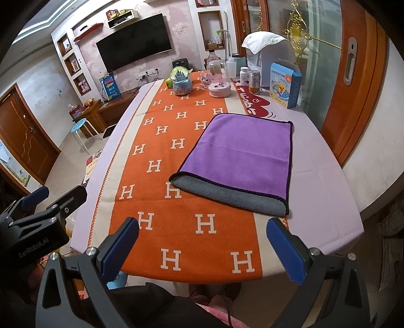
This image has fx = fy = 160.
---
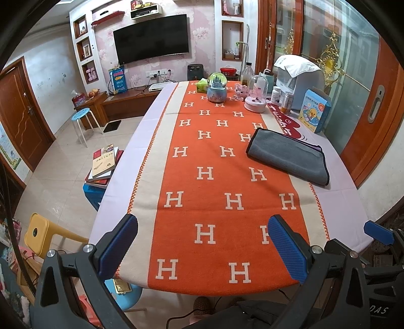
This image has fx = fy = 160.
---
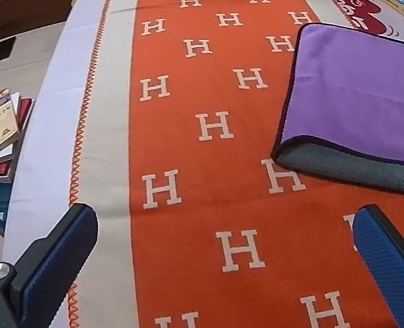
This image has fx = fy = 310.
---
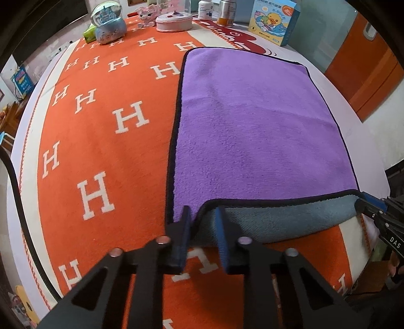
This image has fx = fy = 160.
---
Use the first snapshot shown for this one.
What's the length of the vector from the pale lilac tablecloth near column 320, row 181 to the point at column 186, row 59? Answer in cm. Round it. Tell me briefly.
About 216 centimetres apart.
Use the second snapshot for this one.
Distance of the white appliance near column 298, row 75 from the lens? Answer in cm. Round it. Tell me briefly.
About 54 centimetres.
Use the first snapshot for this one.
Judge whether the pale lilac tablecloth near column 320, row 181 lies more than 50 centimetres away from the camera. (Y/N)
N
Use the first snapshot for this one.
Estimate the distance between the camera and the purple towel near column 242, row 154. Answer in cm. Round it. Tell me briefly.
Estimated at 42 centimetres.
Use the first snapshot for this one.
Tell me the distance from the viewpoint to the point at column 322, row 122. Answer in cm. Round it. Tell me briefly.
51 centimetres.
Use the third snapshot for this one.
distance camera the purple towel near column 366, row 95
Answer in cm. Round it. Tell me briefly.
The depth is 42 centimetres.
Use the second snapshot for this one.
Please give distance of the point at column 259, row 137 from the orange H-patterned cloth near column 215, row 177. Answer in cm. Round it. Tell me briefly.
It comes to 24 centimetres.
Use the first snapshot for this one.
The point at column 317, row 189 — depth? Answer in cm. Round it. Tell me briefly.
Around 32 centimetres.
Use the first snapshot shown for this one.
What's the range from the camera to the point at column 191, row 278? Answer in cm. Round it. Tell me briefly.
26 centimetres.
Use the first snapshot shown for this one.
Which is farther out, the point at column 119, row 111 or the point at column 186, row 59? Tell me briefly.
The point at column 119, row 111, by depth.
